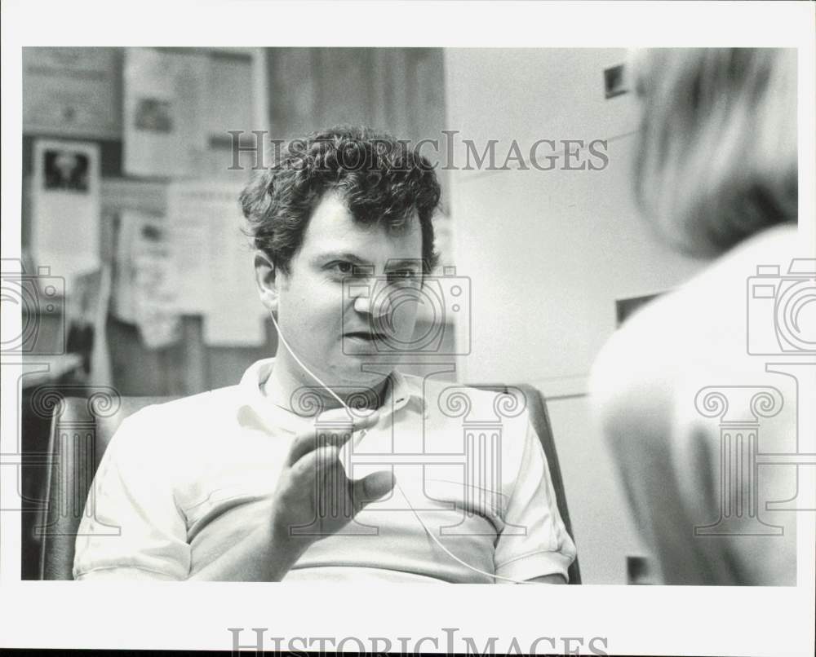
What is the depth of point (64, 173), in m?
2.197
